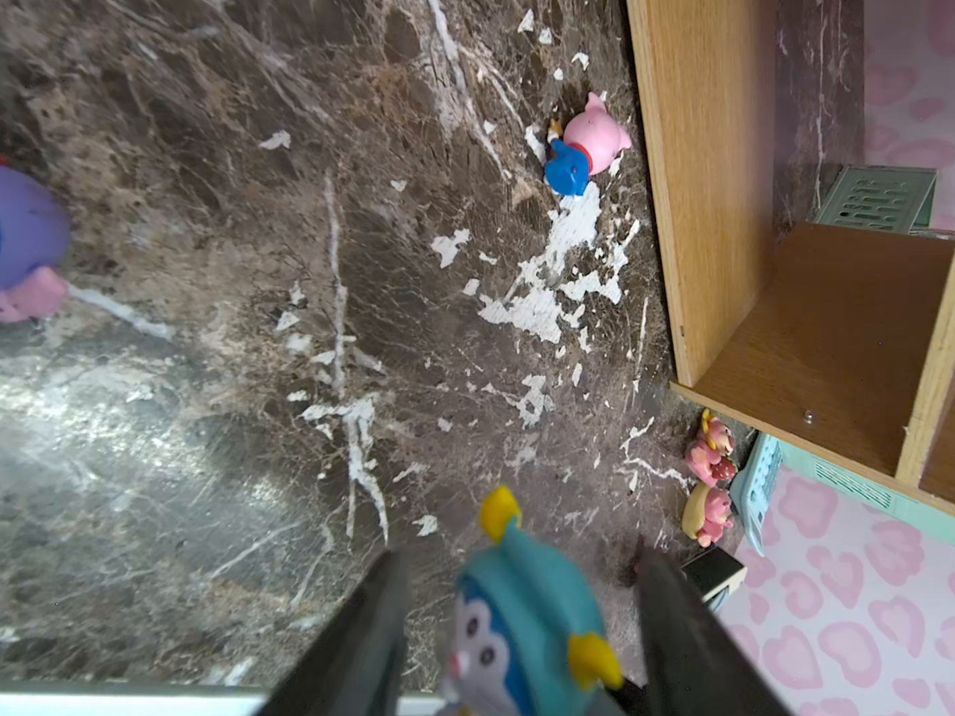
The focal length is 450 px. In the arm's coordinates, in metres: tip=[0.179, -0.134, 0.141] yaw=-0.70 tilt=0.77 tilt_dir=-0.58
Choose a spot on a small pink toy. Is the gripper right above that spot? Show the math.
Small pink toy: at (592, 143)
Where the gripper would land: (301, 360)
Gap right in the image: about 0.144 m
Gap up in the image: about 0.074 m
Image right, in the arm's axes = (cos(yaw), sin(yaw)) = (cos(-0.70), sin(-0.70)) = (0.765, -0.644)
Image up, in the arm's axes = (-sin(yaw), cos(yaw)) = (0.644, 0.765)
Move = gap right * image right + gap up * image up = 0.144 * (0.765, -0.644) + 0.074 * (0.644, 0.765) = (0.158, -0.036) m
Target = tip + move = (0.179, -0.134) + (0.158, -0.036) = (0.337, -0.170) m
Distance to move = sqrt(0.158^2 + (-0.036)^2) = 0.162 m
Lined up (within 0.02 m)? 0.162 >= 0.02, so no
